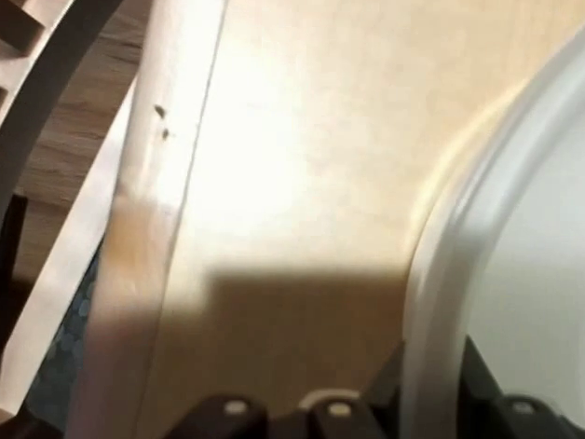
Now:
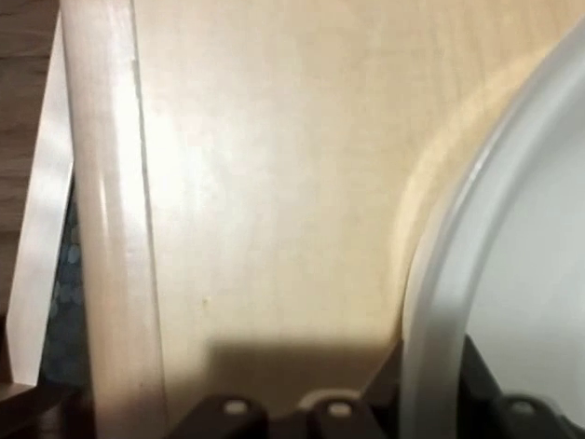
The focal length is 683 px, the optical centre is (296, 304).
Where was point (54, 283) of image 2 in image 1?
[59, 327]
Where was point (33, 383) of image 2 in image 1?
[13, 411]
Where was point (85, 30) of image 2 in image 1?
[108, 295]
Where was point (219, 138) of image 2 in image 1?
hidden
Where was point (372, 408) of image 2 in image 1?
on the gripper
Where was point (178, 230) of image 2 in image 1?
out of view
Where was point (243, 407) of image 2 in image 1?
on the gripper
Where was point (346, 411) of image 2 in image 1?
on the gripper
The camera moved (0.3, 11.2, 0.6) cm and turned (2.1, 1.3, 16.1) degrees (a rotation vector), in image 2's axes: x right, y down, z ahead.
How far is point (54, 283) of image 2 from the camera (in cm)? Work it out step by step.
Same point in image 1: (59, 327)
Lens distortion: small
With the camera's turn undone = (59, 327) rotated by (-2.1, -1.3, -16.1) degrees = (60, 420)
Shift in y = 420 − 283 = 137 px
Pixels from centre = 420 − 304 = 116 px
Depth = (focal length × move down − pixels from centre × move ahead) ÷ shift = (683 × 11.2 − 116 × 0.6) ÷ 137 = (7649.6 − 69.6) ÷ 137 = 7580 ÷ 137 = 55.3 cm
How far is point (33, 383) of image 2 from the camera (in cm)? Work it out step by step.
Same point in image 1: (13, 411)
Lens distortion: small
With the camera's turn undone = (13, 411) rotated by (-2.1, -1.3, -16.1) degrees = (38, 516)
Shift in y = 516 − 383 = 133 px
Pixels from centre = 516 − 304 = 212 px
Depth = (focal length × move down − pixels from centre × move ahead) ÷ shift = (683 × 11.2 − 212 × 0.6) ÷ 133 = (7649.6 − 127.2) ÷ 133 = 7522.4 ÷ 133 = 56.6 cm
